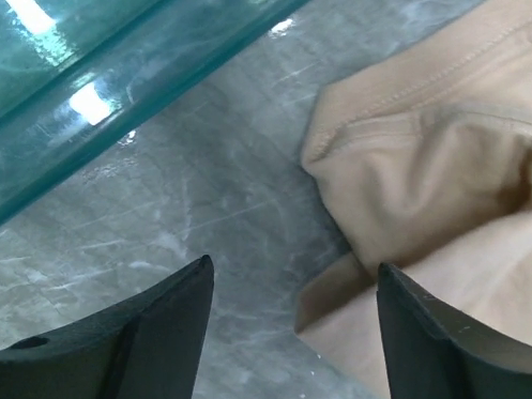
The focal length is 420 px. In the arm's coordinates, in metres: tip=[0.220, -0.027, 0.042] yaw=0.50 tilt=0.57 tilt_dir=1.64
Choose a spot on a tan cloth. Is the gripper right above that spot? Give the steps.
Tan cloth: pixel (482, 162)
Spot straight below the gripper: (276, 232)
Error right in the image ≈ 0.087 m
Error up in the image ≈ 0.031 m
Image right, in the arm's axes = (cos(yaw), sin(yaw)) = (cos(0.50), sin(0.50)) = (0.878, 0.479)
Image up, in the arm's axes = (-sin(yaw), cos(yaw)) = (-0.479, 0.878)
Move = error right × image right + error up × image up = 0.087 × (0.878, 0.479) + 0.031 × (-0.479, 0.878) = (0.062, 0.069) m
Target = tip + move = (0.220, -0.027) + (0.062, 0.069) = (0.282, 0.042) m
Length of the move = √(0.062² + 0.069²) = 0.093 m
Lined up (within 0.02 m)? 0.093 ≥ 0.02, so no
